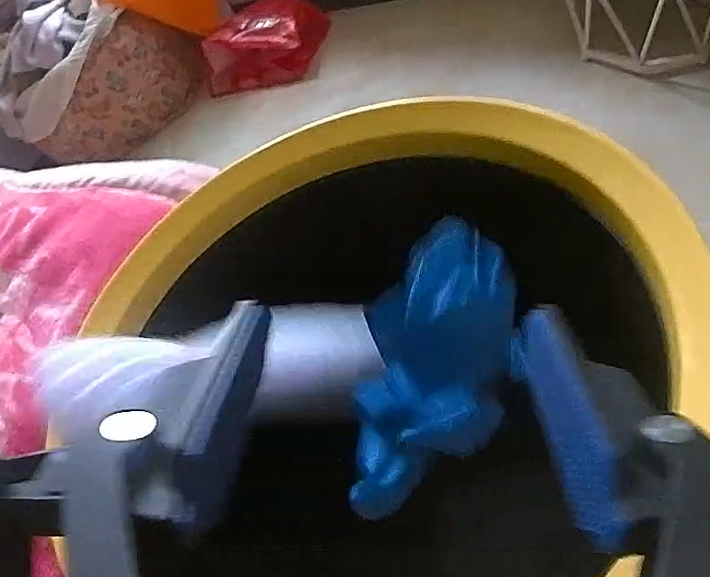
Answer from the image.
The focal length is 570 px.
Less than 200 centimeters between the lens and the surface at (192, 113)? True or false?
true
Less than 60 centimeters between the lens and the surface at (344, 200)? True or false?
true
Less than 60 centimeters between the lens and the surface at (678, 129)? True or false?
false
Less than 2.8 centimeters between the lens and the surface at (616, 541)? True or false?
false
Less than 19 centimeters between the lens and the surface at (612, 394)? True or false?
true
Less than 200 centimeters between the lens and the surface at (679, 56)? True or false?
true
